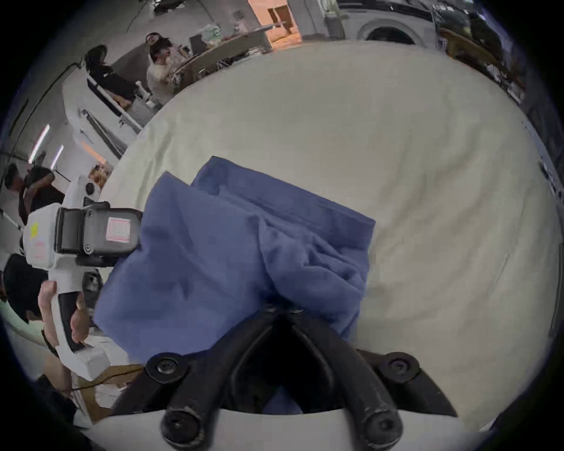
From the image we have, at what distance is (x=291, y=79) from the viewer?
9.06 inches

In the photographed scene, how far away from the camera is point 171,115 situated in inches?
17.59

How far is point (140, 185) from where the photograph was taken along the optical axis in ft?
0.871

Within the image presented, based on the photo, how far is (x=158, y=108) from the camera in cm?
127.3

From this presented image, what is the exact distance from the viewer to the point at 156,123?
51.6 cm

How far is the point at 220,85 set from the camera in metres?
0.397

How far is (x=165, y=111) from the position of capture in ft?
1.962

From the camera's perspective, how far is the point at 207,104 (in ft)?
1.036

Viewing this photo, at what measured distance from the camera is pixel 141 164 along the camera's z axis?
32.0 centimetres
